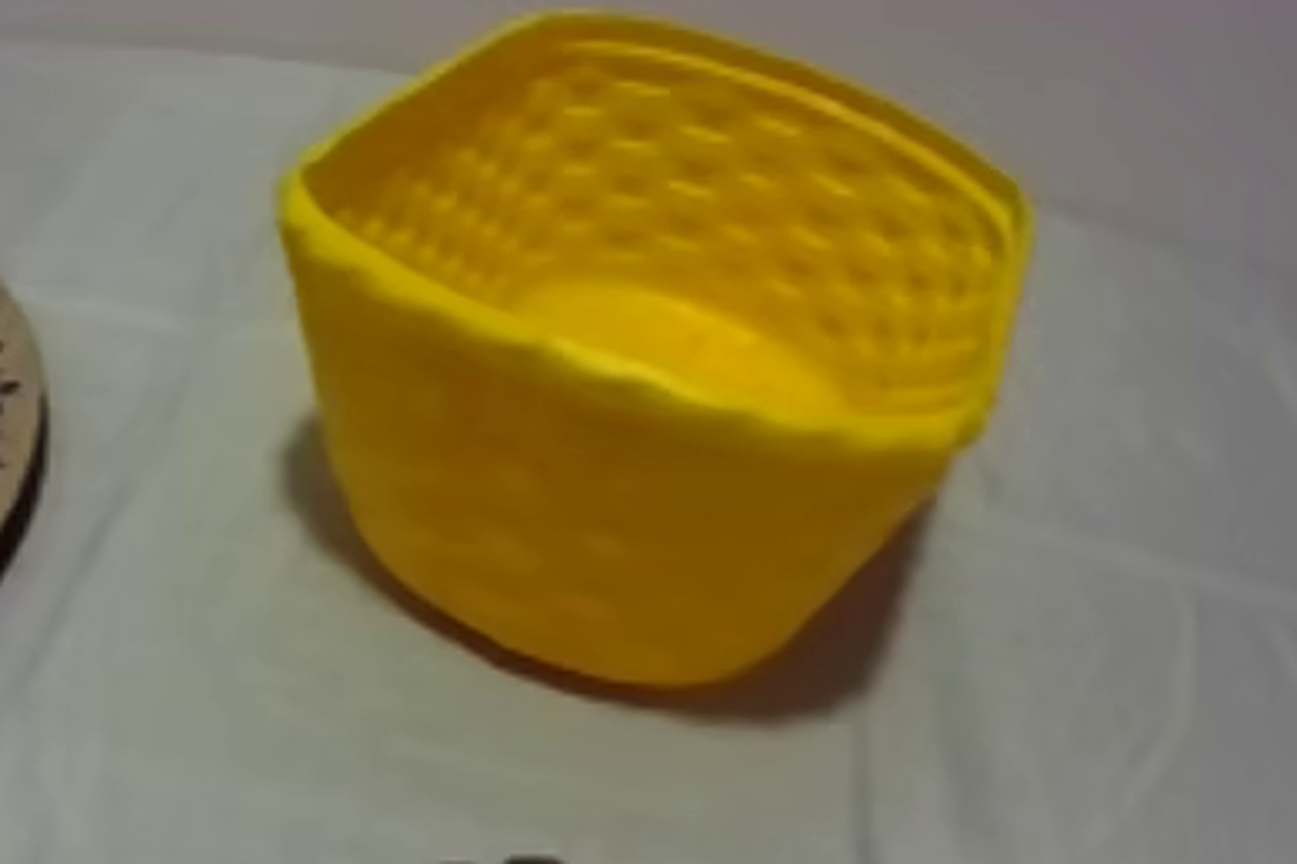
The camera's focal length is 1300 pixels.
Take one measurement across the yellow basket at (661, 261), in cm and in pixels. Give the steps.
Real size ≈ 16.0 cm
Edges: (286, 234), (950, 455)
Size in pixels = √((950 - 286)² + (455 - 234)²) = 700 px
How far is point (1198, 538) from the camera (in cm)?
44.7
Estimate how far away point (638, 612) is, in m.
0.318
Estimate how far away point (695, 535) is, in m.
0.294
